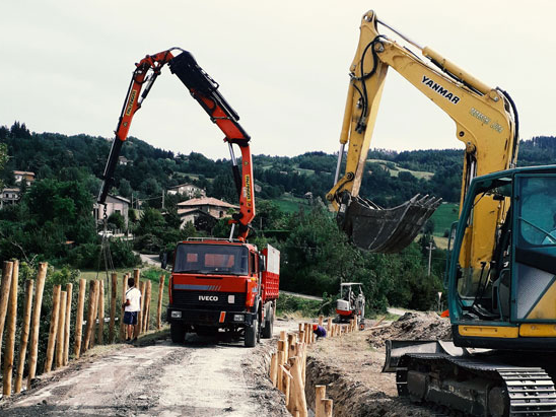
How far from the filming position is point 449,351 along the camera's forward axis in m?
11.9

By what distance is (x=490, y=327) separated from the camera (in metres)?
8.95

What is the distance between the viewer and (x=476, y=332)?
360 inches

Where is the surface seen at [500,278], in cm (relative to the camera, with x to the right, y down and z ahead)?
(276, 87, 909)

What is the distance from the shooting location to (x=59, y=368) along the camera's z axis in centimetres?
1473

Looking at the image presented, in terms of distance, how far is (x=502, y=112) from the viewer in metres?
12.3

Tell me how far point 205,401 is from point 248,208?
9858mm

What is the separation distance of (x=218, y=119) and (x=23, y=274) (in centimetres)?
1154

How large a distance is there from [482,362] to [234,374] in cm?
542

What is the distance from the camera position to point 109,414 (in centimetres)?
984

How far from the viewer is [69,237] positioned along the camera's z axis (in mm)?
75803

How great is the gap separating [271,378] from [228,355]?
233cm

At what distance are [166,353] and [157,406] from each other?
5.47 m

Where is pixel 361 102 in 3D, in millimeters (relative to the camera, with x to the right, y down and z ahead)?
(1667, -2102, 14647)

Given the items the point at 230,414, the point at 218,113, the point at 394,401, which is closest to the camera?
the point at 230,414

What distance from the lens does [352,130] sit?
48.0ft

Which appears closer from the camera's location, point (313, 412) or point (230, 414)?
point (230, 414)

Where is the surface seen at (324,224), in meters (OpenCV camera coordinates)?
(3.97, 1.40, 63.30)

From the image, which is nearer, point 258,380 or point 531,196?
point 531,196

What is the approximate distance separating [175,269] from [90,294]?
2044 millimetres

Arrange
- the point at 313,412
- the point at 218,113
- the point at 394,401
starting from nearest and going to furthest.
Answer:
the point at 394,401
the point at 313,412
the point at 218,113

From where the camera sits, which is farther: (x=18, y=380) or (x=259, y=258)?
(x=259, y=258)

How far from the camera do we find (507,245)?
936cm
